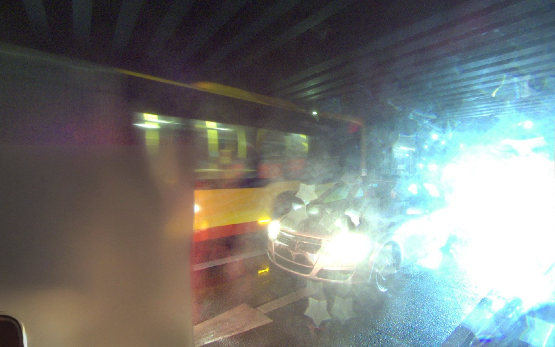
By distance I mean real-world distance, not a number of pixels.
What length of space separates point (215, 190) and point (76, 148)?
2.11 metres

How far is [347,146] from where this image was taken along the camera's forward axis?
7982 millimetres

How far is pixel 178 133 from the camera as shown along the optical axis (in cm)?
529

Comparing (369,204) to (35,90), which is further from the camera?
(369,204)

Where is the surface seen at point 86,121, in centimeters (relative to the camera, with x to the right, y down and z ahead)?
(-244, -61, 374)

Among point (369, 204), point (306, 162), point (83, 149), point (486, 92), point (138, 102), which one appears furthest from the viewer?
point (486, 92)

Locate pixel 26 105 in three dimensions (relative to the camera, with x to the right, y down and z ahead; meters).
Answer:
(-2.88, -0.72, 3.34)

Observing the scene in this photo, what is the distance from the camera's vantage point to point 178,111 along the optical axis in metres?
4.61

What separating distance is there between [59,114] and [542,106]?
2289cm

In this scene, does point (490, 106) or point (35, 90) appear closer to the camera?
point (35, 90)

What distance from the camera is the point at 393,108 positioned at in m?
18.6

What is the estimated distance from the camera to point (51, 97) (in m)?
3.48

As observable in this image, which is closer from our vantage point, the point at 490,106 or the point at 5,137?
the point at 5,137

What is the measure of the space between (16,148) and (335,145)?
20.3 feet

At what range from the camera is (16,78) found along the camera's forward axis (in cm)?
328

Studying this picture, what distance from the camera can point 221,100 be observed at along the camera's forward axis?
5066 mm

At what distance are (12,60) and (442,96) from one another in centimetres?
1680

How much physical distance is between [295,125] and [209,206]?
2.70 m

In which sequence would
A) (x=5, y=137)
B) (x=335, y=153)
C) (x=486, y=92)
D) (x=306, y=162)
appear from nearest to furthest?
(x=5, y=137) < (x=335, y=153) < (x=306, y=162) < (x=486, y=92)

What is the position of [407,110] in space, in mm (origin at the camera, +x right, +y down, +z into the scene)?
(8723, -3747, 18683)

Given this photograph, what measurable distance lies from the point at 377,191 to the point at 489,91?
1301cm

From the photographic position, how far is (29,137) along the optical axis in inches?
132

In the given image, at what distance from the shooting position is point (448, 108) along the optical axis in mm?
17592
